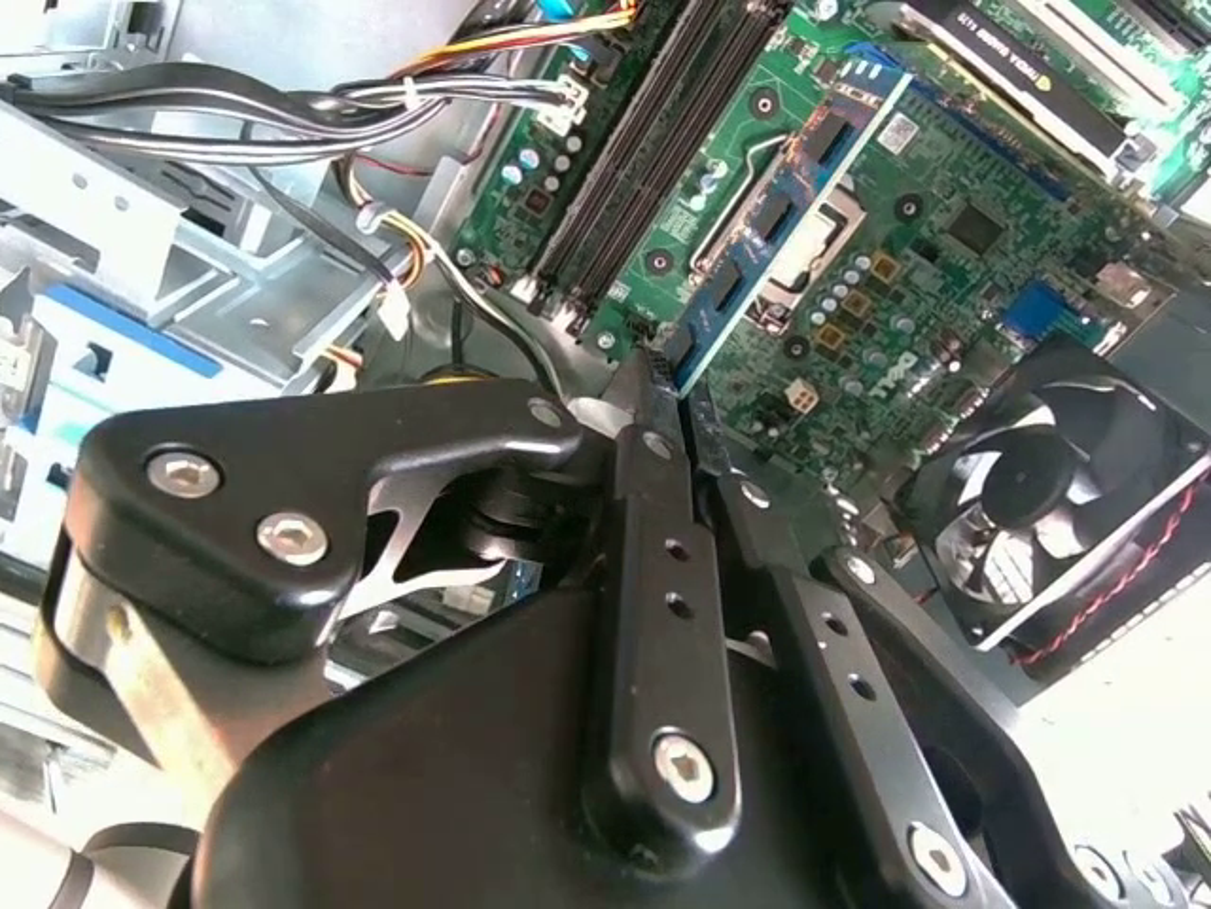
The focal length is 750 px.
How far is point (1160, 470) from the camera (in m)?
0.22
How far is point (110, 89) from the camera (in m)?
0.20
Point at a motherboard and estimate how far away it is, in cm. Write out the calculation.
Position in the image: (842, 207)
Edges: (466, 250), (1194, 250)
Size in the image = 1194 - 466 = 728 px
Real size ≈ 27.4 cm
Distance from the camera = focal length × real size / size in the image = 750 × 27.4 / 728 = 28.2 cm
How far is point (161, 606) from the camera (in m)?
0.07
